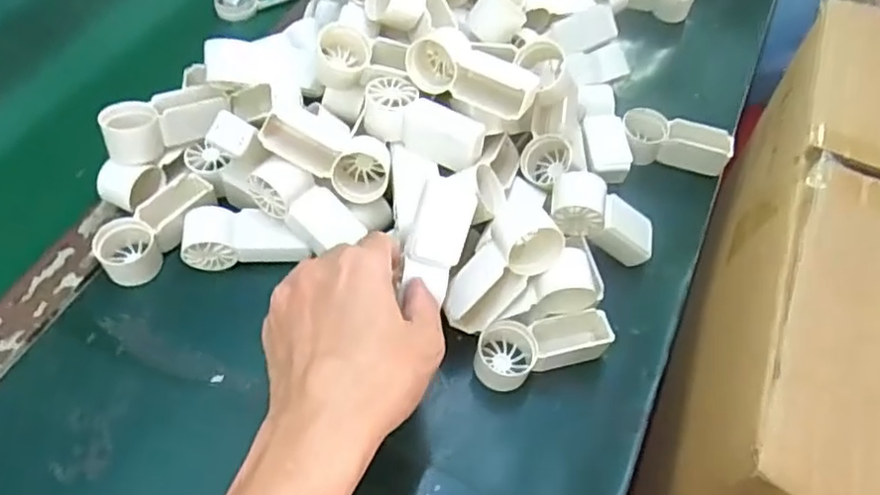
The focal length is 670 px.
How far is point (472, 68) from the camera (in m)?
0.46
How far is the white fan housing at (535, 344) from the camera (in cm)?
45.8
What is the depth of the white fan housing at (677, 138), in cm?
58.0
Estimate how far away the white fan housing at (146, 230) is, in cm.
49.7
